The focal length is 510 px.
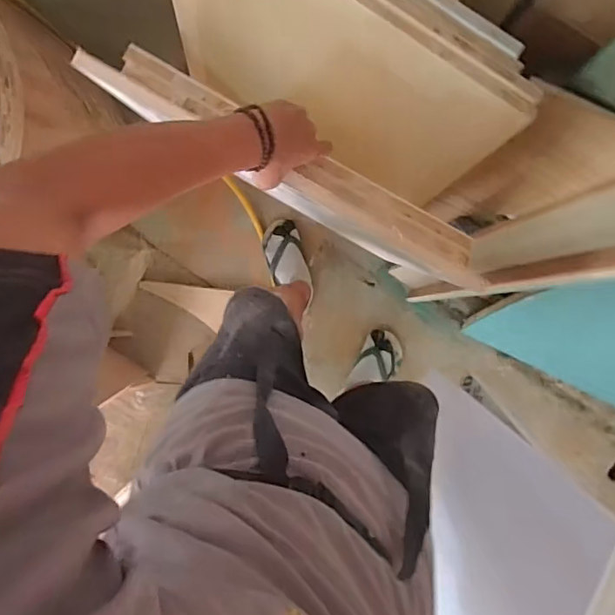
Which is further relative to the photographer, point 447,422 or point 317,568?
point 447,422

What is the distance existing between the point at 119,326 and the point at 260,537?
50.15 inches

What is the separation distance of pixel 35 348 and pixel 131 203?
0.702ft

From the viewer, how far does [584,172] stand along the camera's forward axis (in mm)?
793

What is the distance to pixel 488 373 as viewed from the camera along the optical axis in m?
1.439

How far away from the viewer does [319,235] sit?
1.399 meters

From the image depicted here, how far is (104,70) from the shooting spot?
0.542 m

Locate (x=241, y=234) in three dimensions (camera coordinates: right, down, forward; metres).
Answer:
(-0.183, -0.207, 1.380)

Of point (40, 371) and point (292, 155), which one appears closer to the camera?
point (40, 371)

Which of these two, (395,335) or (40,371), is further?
(395,335)

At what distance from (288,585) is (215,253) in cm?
119.2

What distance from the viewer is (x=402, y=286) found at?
4.726ft

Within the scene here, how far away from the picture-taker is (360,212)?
590 mm

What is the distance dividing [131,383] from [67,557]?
144.7cm

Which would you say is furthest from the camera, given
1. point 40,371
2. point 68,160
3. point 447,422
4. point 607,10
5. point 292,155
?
point 447,422

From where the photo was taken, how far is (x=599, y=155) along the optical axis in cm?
74.8

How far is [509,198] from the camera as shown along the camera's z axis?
945 millimetres

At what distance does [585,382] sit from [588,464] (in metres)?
0.265

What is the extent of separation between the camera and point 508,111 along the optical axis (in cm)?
64.7

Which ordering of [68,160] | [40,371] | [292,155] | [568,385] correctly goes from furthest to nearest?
[568,385]
[292,155]
[68,160]
[40,371]

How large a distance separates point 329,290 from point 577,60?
0.877 m

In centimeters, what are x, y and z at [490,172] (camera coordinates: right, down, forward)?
(33.5, -25.2, 90.8)

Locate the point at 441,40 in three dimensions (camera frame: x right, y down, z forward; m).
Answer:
(0.168, -0.337, 0.599)
